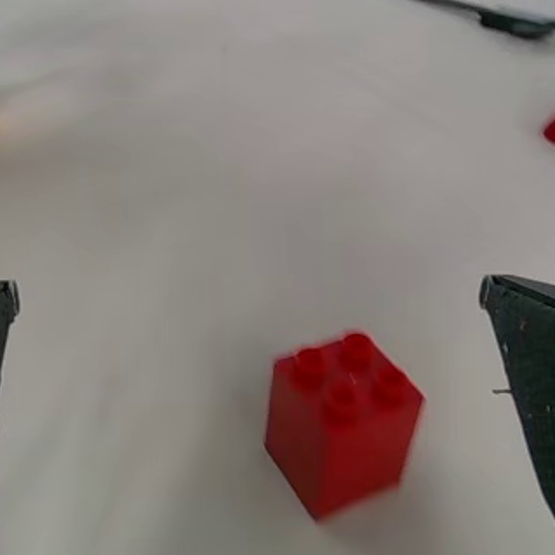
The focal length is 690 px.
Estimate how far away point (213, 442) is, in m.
0.21
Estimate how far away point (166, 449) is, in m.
0.21
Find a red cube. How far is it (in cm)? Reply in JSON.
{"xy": [345, 421], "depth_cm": 17.2}
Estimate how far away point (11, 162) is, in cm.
35.6
